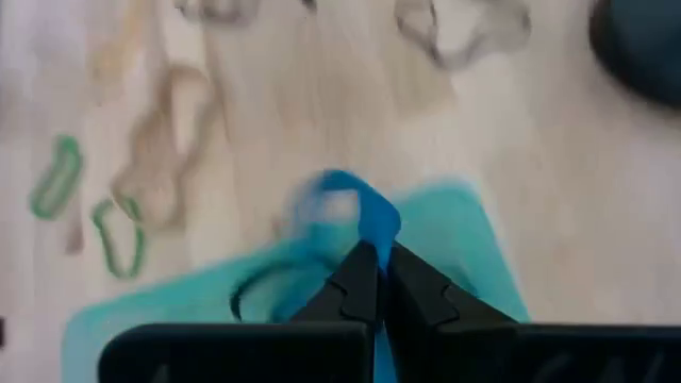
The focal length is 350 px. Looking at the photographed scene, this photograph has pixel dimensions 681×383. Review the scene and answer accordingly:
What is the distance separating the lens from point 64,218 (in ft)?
0.966

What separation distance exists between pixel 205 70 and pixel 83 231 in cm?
17.3

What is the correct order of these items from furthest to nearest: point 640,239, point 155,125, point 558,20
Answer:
point 155,125 > point 558,20 > point 640,239

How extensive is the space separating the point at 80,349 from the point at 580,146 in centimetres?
40.7

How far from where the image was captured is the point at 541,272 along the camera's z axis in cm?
23.3

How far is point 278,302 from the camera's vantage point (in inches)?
9.96

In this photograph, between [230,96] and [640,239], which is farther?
[230,96]

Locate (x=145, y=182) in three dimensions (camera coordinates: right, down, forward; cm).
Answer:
(-16.8, -0.9, 29.2)

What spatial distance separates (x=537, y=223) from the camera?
0.788 ft

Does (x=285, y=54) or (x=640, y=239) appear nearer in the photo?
(x=640, y=239)

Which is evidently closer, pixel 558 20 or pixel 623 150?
pixel 623 150

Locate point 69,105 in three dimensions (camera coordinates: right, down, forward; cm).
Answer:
(-25.7, -8.2, 32.1)

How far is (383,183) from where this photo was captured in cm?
26.2

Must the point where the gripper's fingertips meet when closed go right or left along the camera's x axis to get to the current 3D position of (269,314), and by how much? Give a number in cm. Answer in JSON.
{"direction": "left", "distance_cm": 6.4}

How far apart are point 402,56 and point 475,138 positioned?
0.091 metres

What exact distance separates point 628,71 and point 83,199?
439 mm

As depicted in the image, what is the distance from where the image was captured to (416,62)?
28.1cm

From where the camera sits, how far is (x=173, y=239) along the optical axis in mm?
276

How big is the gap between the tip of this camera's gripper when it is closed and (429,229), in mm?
150

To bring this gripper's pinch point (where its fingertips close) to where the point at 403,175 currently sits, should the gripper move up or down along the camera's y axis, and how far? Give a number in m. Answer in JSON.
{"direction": "up", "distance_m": 0.032}

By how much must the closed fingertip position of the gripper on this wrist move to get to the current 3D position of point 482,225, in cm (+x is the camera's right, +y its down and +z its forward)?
(8.9, 0.4, 13.6)

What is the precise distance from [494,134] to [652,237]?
12.2 cm

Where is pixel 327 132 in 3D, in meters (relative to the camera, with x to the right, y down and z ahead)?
(-0.013, -0.049, 0.278)

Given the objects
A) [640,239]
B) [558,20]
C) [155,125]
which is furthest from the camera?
[155,125]

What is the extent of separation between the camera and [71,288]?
0.279 metres

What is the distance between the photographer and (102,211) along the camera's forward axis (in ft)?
0.954

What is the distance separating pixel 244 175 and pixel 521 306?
0.225 metres
